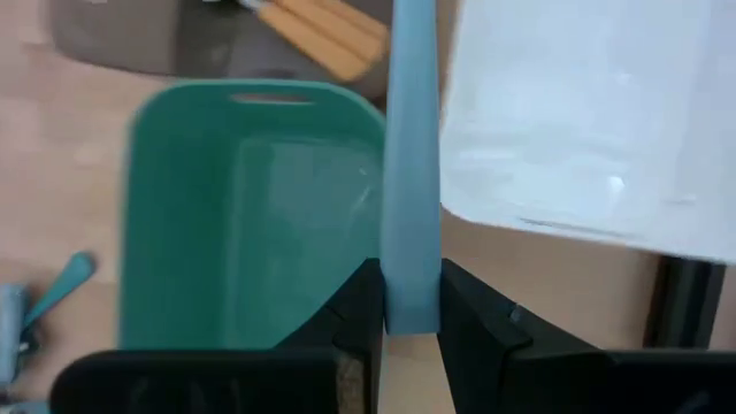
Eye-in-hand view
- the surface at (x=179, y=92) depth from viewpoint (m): 0.191
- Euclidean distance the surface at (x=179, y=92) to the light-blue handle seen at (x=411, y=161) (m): 0.152
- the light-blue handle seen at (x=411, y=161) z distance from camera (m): 0.096
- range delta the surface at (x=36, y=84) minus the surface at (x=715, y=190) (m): 0.167
